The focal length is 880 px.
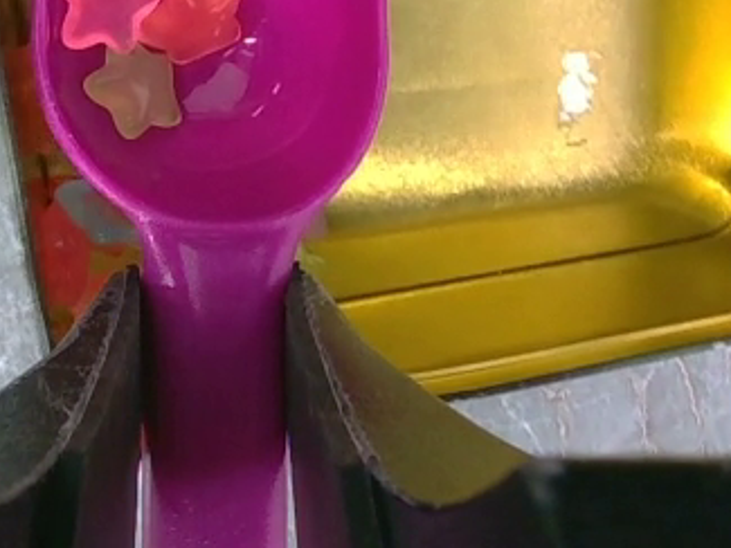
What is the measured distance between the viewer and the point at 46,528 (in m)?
0.059

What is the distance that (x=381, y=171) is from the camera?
0.672 ft

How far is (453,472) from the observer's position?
0.249ft

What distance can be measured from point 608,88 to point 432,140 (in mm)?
46

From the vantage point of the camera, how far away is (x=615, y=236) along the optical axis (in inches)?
9.10

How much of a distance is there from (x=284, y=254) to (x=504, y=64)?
3.90 inches

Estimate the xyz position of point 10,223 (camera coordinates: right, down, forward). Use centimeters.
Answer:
(-7.7, -1.1, 18.3)

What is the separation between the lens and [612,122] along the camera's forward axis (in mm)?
222

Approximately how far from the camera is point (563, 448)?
26.3 cm

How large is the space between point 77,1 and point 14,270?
8.5 centimetres

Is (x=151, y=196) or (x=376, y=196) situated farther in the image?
(x=376, y=196)

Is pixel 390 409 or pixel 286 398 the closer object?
pixel 390 409

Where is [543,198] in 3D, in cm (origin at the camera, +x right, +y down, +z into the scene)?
(4.3, -1.9, 22.4)

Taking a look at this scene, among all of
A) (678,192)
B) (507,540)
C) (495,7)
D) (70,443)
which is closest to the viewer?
(507,540)

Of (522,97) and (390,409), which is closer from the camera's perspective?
(390,409)

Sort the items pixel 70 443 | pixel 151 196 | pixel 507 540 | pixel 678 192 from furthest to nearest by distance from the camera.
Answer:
pixel 678 192, pixel 151 196, pixel 70 443, pixel 507 540

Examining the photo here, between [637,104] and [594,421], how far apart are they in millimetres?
92

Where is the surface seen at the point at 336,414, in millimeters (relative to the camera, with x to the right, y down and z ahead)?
(-3, 14, 91)

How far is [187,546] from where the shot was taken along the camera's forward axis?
0.444 feet

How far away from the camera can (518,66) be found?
20.7cm

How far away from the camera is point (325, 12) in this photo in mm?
130

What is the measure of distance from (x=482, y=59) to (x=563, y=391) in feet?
0.328
